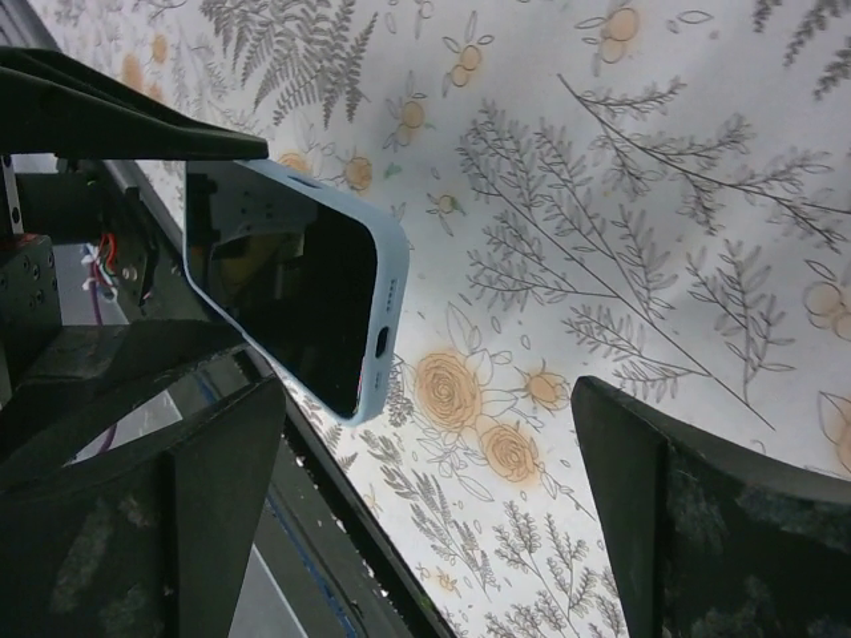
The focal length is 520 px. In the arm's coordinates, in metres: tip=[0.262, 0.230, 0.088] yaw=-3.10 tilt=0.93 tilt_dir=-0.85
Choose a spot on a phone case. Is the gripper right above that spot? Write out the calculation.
Phone case: pixel (388, 235)
Where the gripper would land: (554, 342)
Error right in the image ≈ -0.012 m
Error up in the image ≈ 0.045 m
Image right, in the arm's axes = (cos(yaw), sin(yaw)) = (cos(-3.10), sin(-3.10)) = (-0.999, -0.042)
Image up, in the arm's axes = (-sin(yaw), cos(yaw)) = (0.042, -0.999)
Move = error right × image right + error up × image up = -0.012 × (-0.999, -0.042) + 0.045 × (0.042, -0.999) = (0.014, -0.044) m
Target = tip + move = (0.262, 0.230) + (0.014, -0.044) = (0.276, 0.186) m
Length of the move = √(0.014² + (-0.044)²) = 0.046 m
Lined up (within 0.02 m)? 0.046 ≥ 0.02, so no
